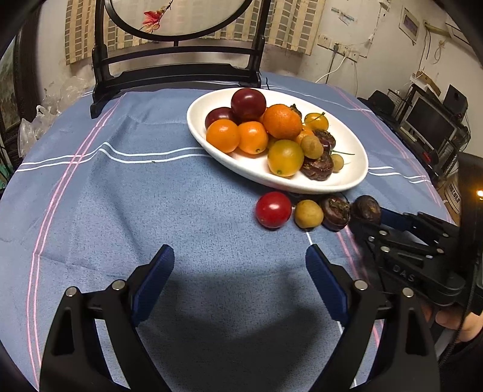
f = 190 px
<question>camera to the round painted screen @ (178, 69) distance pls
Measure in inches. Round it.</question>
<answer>12</answer>
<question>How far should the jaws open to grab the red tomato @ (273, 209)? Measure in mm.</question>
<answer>33</answer>
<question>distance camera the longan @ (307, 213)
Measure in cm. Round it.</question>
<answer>15</answer>
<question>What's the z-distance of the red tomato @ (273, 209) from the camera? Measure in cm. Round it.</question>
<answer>15</answer>
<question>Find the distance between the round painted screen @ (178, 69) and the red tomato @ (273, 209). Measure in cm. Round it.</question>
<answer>35</answer>
